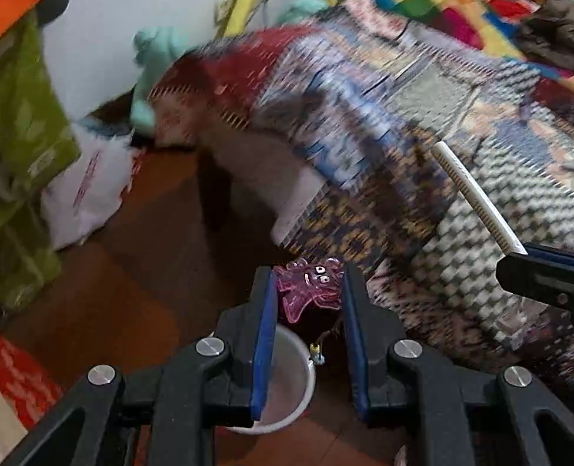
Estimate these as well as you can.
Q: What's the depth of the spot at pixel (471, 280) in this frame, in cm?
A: 42.0 cm, roughly.
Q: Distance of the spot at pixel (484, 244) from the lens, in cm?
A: Around 42.2 cm.
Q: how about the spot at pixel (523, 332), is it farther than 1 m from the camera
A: No
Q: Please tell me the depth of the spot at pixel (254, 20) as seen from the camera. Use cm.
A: Estimated at 130.0 cm.
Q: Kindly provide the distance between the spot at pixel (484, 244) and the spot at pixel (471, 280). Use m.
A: Looks like 0.050 m.
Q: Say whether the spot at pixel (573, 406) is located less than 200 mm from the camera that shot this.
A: No
